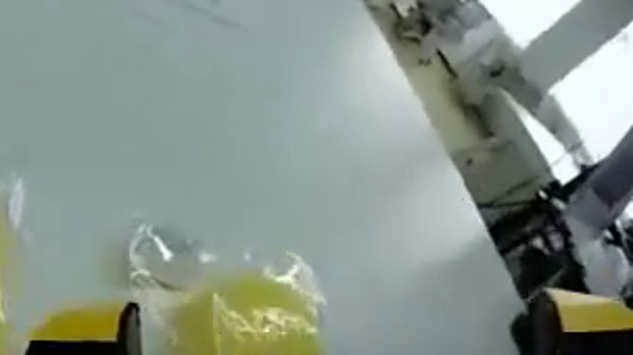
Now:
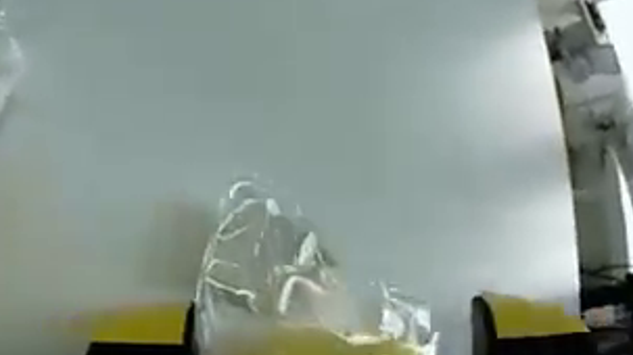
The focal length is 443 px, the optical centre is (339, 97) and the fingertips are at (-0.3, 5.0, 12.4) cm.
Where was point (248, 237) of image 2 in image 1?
[160, 251]
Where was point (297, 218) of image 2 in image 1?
[189, 234]
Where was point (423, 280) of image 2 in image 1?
[330, 257]
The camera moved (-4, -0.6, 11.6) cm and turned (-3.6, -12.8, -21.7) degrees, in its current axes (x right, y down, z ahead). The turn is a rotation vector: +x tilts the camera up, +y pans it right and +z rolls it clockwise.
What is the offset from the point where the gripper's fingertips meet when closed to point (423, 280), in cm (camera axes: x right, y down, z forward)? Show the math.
Match in image 1: (330, 257)
Lens distortion: too large to triangulate
Depth by eye: about 22.5 cm
Right of the camera: about 4.6 cm
Down from the camera: about 10.0 cm
From the fingertips = (right, down, depth) - fingertips = (4.6, 10.0, 22.5) - (-0.3, 5.0, 12.4) = (4.9, 5.0, 10.1) cm
Between the fingers? no
